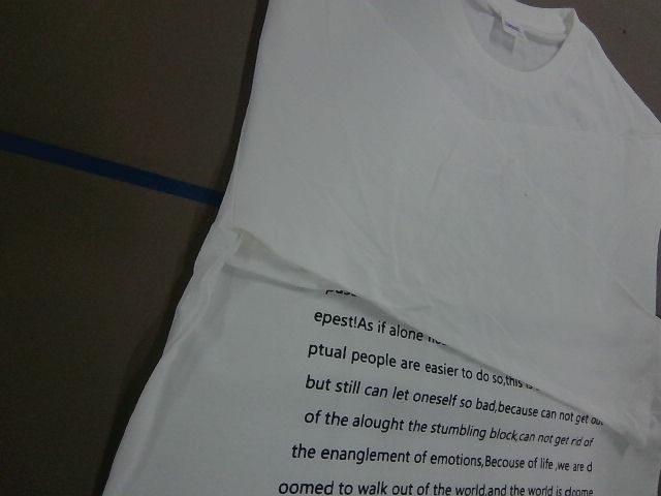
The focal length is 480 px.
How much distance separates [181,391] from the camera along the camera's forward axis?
289 millimetres

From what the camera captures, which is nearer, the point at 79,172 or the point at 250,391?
the point at 79,172

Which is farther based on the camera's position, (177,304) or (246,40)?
(246,40)

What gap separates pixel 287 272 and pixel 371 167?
107 millimetres

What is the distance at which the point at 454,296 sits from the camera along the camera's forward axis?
39.2cm

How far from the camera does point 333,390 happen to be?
33.4 cm

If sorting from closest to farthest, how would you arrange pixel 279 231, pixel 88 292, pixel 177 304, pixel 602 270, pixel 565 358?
pixel 88 292 < pixel 177 304 < pixel 279 231 < pixel 565 358 < pixel 602 270

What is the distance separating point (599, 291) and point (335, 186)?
30.4 cm

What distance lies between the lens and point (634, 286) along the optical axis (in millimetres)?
502

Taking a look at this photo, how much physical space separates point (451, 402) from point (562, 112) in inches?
12.22

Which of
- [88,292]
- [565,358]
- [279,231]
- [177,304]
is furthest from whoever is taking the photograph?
[565,358]

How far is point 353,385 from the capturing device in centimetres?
34.1

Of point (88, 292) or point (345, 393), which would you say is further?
point (345, 393)

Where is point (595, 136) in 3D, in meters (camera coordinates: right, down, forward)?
(0.277, -0.119, 0.502)

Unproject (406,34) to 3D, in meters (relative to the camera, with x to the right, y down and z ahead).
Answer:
(0.063, -0.180, 0.399)

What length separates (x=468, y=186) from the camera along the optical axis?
0.412 m

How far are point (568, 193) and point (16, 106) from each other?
45.7 centimetres

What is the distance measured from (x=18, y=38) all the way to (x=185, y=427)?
24.3cm

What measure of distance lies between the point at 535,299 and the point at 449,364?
11.3 centimetres

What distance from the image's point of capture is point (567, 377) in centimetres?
44.2

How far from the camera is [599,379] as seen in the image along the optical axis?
1.519 ft

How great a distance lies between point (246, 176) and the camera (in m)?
0.321

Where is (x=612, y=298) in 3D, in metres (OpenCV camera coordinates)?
(0.285, 0.048, 0.484)
